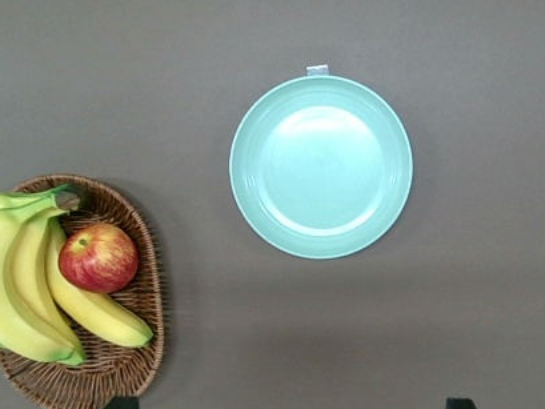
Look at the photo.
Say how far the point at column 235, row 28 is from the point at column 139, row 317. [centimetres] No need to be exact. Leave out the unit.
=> 34
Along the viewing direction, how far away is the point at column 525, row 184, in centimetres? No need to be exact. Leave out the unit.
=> 54
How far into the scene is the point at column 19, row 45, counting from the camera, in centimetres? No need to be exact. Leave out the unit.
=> 62
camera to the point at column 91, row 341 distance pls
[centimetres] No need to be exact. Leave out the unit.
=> 62
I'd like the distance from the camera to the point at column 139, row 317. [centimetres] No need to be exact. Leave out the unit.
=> 61
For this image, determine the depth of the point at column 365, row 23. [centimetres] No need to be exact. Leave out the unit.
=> 56
